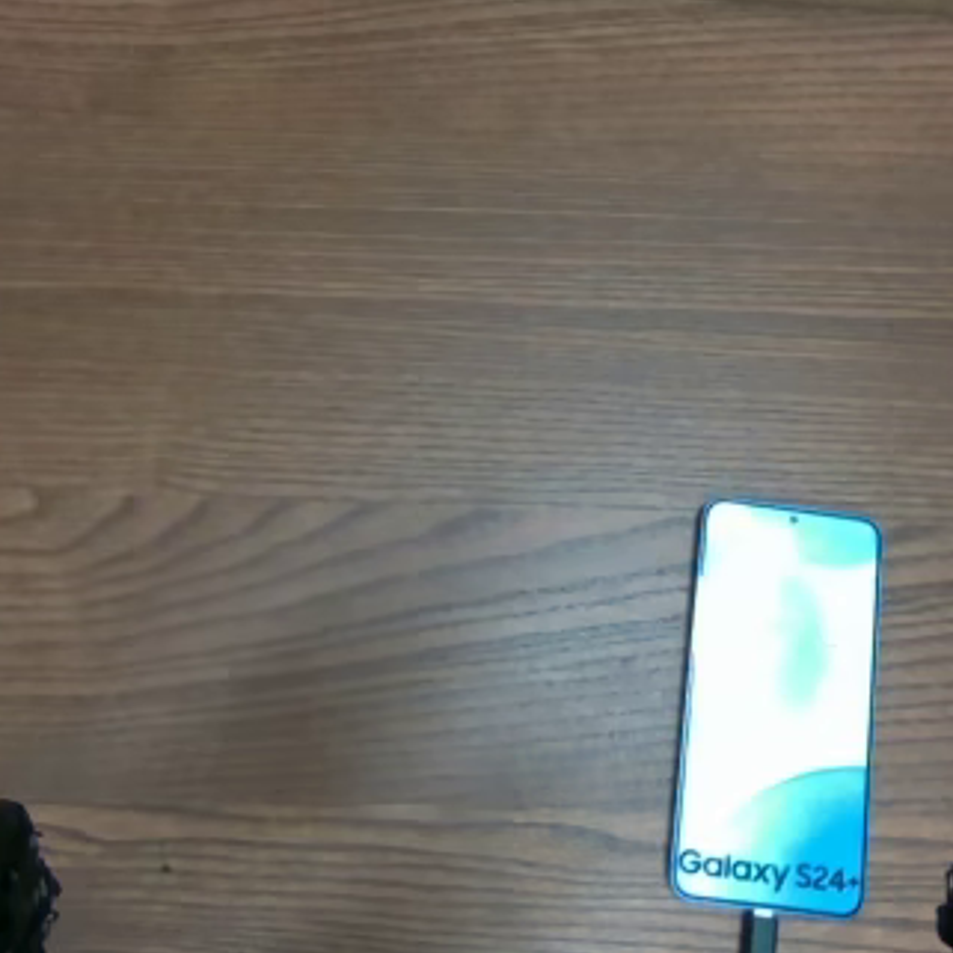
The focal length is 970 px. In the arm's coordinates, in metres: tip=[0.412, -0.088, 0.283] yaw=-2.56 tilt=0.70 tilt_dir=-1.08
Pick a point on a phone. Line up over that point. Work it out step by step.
Phone: pixel (788, 589)
Spot straight below the gripper: (448, 780)
Offset right in the picture ≈ 0.136 m
Offset up in the picture ≈ 0.077 m
Picture right, in the arm's axes = (cos(yaw), sin(yaw)) = (cos(-2.56), sin(-2.56)) = (-0.836, -0.549)
Picture up, in the arm's axes = (-sin(yaw), cos(yaw)) = (0.549, -0.836)
Move = offset right * picture right + offset up * picture up = 0.136 * (-0.836, -0.549) + 0.077 * (0.549, -0.836) = (-0.071, -0.139) m
New position = tip + move = (0.412, -0.088) + (-0.071, -0.139) = (0.341, -0.227) m
Distance to move = sqrt((-0.071)^2 + (-0.139)^2) = 0.156 m
Lined up to begin with (within 0.02 m)? 0.156 >= 0.02, so no
